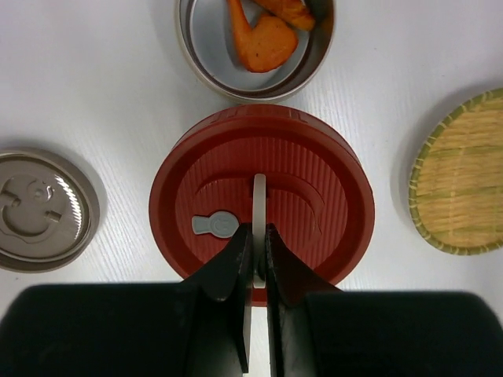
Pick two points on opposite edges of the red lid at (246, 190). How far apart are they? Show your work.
True size ≈ 10.4 cm
Edge pixels: (152, 187), (371, 196)
Apparent size = √((371 - 152)² + (196 - 187)²) = 219 px
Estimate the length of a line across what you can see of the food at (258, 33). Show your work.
True size ≈ 4.5 cm
Edge pixels: (233, 38), (291, 29)
Apparent size = √((291 - 233)² + (38 - 29)²) = 59 px
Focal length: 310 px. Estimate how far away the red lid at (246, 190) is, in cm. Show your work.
Depth = focal length × true size / apparent size = 310 × 10.4 / 219 = 14.7 cm
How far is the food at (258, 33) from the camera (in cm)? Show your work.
Depth = focal length × true size / apparent size = 310 × 4.5 / 59 = 23.6 cm
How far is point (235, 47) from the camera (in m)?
0.238
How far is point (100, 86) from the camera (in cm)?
25.5
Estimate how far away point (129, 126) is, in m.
0.268
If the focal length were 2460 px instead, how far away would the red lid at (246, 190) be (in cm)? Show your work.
Depth = focal length × true size / apparent size = 2460 × 10.4 / 219 = 116.8 cm
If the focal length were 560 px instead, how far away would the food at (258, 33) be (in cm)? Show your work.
Depth = focal length × true size / apparent size = 560 × 4.5 / 59 = 42.7 cm
